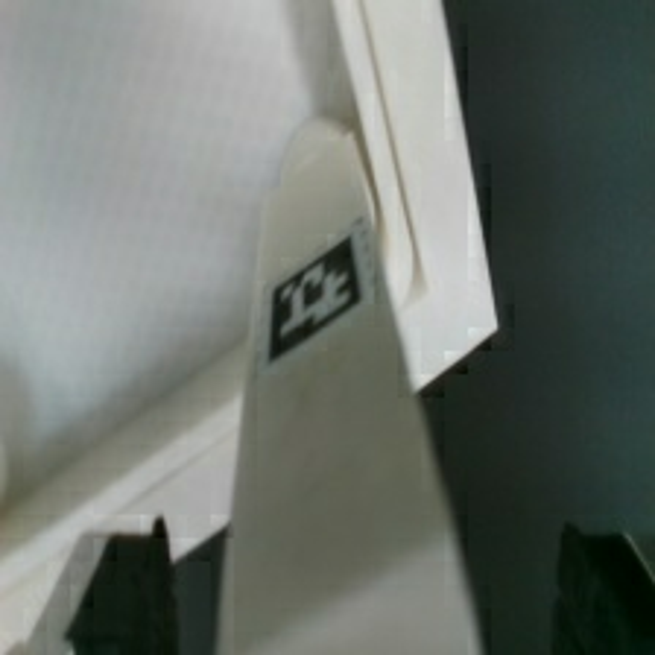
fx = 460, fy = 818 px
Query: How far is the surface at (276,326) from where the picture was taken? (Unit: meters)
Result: approx. 0.102 meters
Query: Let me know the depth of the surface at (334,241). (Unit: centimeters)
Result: approx. 11.2 centimeters
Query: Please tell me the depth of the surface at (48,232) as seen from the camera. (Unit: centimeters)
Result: approx. 17.3 centimeters
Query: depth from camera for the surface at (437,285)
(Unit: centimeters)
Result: approx. 16.2 centimeters
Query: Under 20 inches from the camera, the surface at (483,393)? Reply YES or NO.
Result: YES
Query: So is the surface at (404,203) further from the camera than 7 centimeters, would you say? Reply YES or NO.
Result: YES
